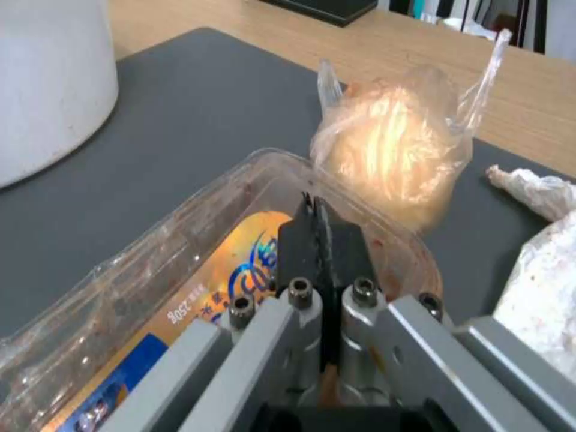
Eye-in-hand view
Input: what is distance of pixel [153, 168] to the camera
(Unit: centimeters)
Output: 20.0 centimeters.
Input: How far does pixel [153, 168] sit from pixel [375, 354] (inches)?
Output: 6.8 inches.
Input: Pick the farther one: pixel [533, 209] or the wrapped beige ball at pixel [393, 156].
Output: Pixel [533, 209].
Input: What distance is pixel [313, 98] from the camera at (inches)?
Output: 10.4 inches.
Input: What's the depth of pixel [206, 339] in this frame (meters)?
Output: 0.073 meters.
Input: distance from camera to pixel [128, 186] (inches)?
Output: 7.5 inches.
